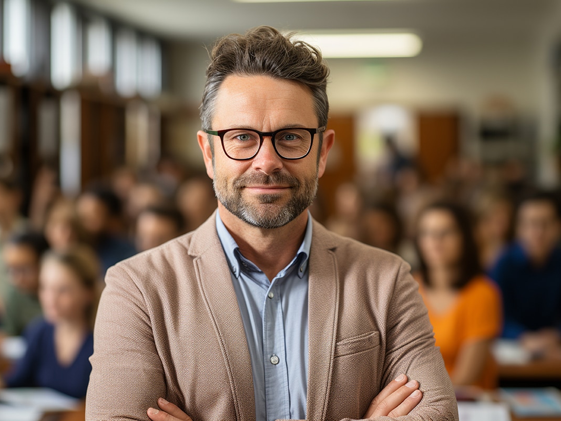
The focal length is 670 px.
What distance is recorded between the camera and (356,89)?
13.8 m

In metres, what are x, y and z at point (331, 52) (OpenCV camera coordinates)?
(0.95, -2.93, 12.51)

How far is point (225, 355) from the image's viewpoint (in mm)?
1337

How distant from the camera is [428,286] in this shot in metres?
2.94

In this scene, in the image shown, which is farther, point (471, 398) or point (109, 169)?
point (109, 169)

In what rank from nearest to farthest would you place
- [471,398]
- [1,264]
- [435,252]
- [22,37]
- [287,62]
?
[287,62] → [471,398] → [435,252] → [1,264] → [22,37]

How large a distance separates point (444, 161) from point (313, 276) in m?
12.8

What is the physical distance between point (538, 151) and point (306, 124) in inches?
488

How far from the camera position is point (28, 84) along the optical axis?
282 inches

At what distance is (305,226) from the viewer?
153 centimetres

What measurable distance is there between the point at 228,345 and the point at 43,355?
5.84 ft

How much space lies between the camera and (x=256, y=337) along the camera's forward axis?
55.6 inches

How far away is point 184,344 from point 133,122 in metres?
10.1

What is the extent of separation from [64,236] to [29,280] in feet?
1.49

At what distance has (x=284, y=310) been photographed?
1.44 m

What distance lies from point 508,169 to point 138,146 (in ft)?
20.1

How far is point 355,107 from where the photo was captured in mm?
13787

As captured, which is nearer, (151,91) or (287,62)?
(287,62)

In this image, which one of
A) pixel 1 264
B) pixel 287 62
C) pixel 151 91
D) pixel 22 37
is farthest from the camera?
pixel 151 91

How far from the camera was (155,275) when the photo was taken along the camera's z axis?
55.1 inches

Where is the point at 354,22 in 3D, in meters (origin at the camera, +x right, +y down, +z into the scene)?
(1.20, -3.06, 10.98)

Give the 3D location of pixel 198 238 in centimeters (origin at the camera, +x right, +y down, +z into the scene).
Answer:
(-18, 6, 149)
